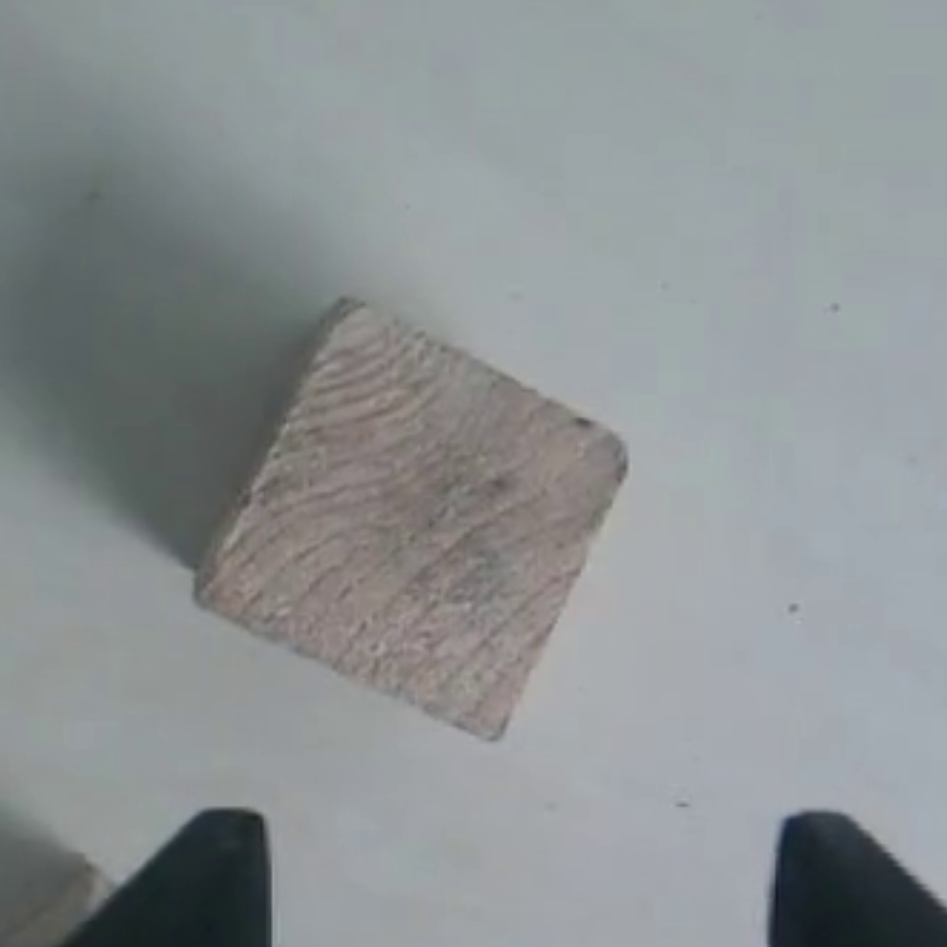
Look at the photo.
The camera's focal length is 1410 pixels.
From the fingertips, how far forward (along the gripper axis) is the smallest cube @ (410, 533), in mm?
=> 86
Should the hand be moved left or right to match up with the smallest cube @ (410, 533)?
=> left
